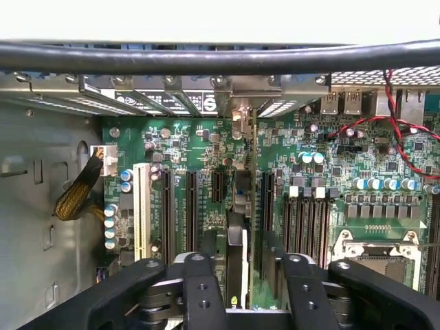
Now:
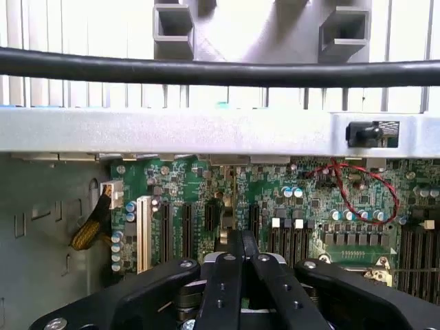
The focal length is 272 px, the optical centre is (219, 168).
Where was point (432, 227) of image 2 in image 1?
out of view
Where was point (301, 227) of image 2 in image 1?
[322, 196]
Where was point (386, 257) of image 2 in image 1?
[415, 232]
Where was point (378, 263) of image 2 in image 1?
[406, 239]
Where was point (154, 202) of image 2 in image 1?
[153, 169]
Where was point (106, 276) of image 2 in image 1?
[99, 254]
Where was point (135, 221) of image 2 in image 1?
[132, 191]
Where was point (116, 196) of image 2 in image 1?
[109, 162]
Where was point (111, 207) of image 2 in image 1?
[103, 174]
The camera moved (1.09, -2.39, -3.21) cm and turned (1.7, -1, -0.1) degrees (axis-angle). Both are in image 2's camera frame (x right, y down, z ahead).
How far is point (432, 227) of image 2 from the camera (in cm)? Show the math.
Match in image 1: out of view, so can't triangulate
Estimated depth ≈ 23.4 cm
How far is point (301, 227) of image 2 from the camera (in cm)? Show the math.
Match in image 1: (322, 196)
Lens distortion: small
Without the rotation = (322, 196) rotated by (-1.7, 1, 0.1) degrees = (328, 205)
Shift in x = 328 - 301 = 27 px
Pixels from centre = 328 - 219 = 109 px
Depth = (focal length · move right - pixels from centre · move ahead) / shift = (272 · 1.09 - 109 · (-3.21)) / 27 = (296.48 - (-349.89)) / 27 = 646.37 / 27 = 23.9 cm
